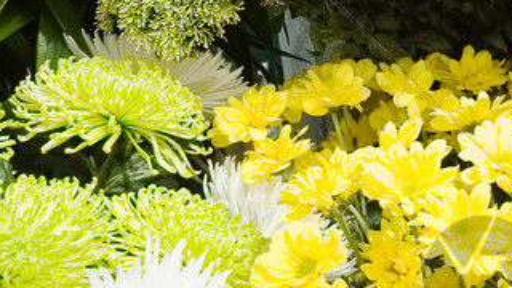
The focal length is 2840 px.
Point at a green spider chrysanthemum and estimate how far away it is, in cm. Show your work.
Pixel: (112, 109)
Edges: (13, 93), (208, 128)
Size in pixels = √((208 − 13)² + (128 − 93)²) = 198 px
Physical size ≈ 12.9 cm
Depth = focal length × physical size / size in pixels = 2840 × 12.9 / 198 = 185.0 cm
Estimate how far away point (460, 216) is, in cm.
169.3
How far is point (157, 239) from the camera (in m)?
1.76
